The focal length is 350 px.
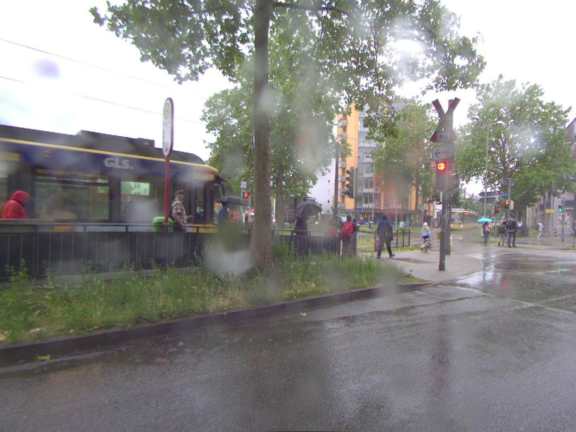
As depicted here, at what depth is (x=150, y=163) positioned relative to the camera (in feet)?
32.3

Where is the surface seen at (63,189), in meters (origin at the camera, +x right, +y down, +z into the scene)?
(-5.25, -0.59, 8.60)

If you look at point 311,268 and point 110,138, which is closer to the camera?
point 311,268

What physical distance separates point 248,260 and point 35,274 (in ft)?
11.6

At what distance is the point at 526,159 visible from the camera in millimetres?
33125

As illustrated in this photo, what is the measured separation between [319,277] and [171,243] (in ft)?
10.5

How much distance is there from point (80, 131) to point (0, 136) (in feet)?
5.19

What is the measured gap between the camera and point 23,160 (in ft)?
26.6

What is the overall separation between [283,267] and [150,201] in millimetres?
6156

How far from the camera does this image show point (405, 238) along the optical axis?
1861cm

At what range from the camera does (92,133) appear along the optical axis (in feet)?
30.4

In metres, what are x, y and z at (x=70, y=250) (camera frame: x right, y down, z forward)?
(-3.81, 0.58, 6.44)

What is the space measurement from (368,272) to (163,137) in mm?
5267

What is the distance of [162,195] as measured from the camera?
297 inches

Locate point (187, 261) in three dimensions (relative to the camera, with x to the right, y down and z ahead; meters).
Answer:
(-2.16, 0.95, 7.79)

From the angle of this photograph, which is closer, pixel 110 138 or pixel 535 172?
pixel 110 138

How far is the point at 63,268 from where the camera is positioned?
20.9ft

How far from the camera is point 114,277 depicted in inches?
217

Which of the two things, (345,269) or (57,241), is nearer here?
(57,241)

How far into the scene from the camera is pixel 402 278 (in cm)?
792

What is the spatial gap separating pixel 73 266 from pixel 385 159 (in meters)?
50.6

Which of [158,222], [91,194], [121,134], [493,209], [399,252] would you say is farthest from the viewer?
[493,209]

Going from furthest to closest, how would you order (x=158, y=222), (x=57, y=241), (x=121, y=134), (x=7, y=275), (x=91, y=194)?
(x=121, y=134) → (x=91, y=194) → (x=158, y=222) → (x=57, y=241) → (x=7, y=275)
